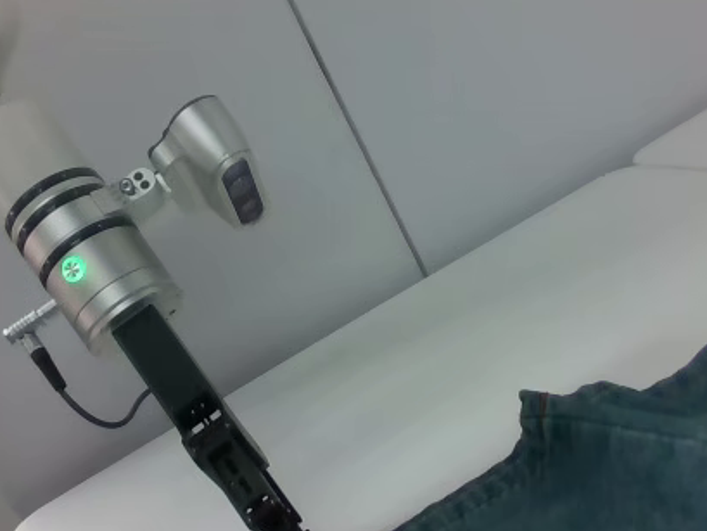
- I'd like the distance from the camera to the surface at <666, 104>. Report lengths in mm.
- 953 mm.
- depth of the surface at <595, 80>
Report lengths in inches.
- 36.5 in.
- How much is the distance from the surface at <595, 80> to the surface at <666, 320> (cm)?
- 37.3 cm.
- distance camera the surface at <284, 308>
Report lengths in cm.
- 87.4 cm.
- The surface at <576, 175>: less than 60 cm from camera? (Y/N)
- N.
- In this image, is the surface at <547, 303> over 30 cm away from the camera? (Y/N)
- Y.
